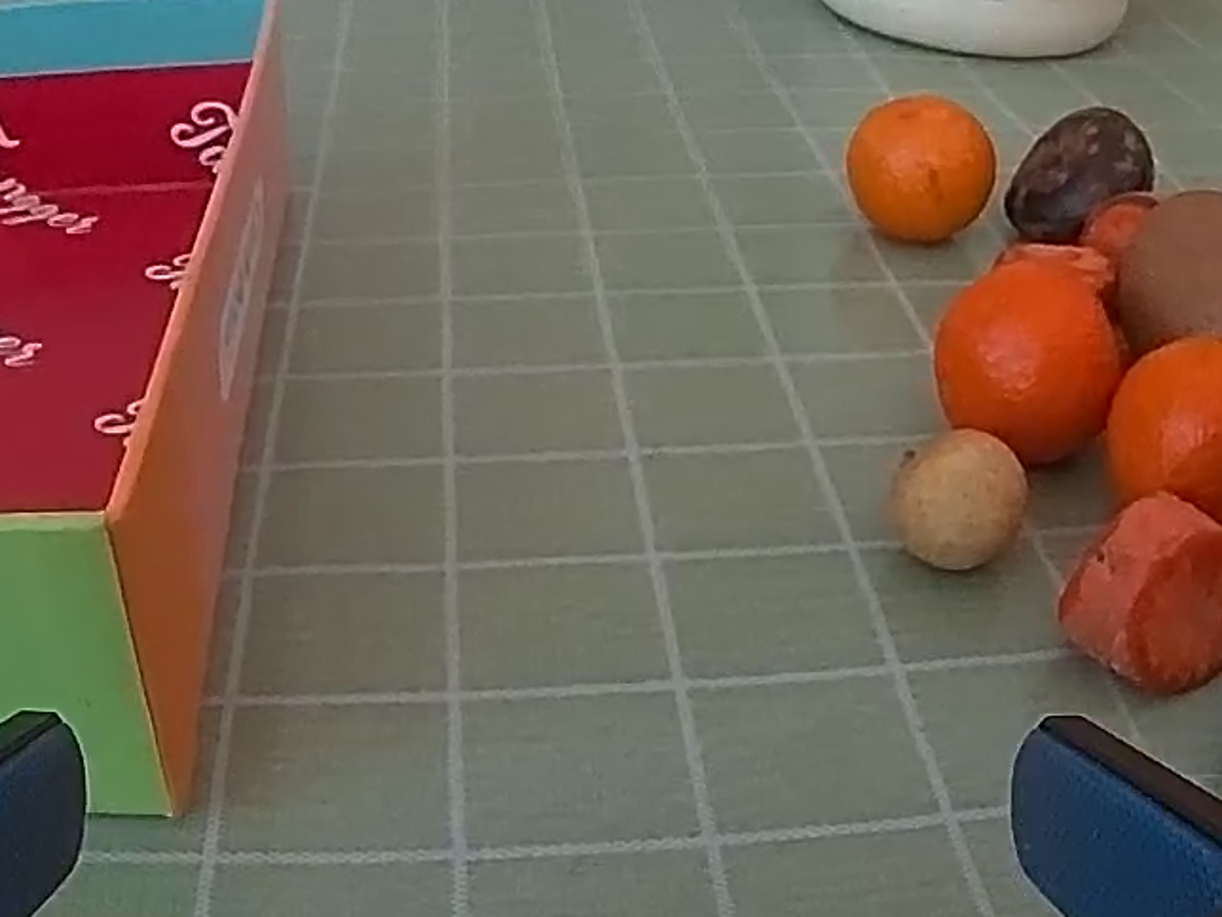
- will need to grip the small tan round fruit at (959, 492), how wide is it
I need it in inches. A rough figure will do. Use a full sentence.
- The width across the small tan round fruit at (959, 492) works out to 1 inch.
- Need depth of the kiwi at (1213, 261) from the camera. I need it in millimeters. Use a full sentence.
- From the viewpoint of this photo, the kiwi at (1213, 261) is 276 millimeters away.
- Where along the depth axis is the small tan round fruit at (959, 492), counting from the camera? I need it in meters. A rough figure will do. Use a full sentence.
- From the lens, the small tan round fruit at (959, 492) is about 0.24 meters away.
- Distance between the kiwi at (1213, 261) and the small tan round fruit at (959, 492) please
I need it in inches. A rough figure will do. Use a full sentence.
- The kiwi at (1213, 261) and the small tan round fruit at (959, 492) sit about 3 inches from each other.
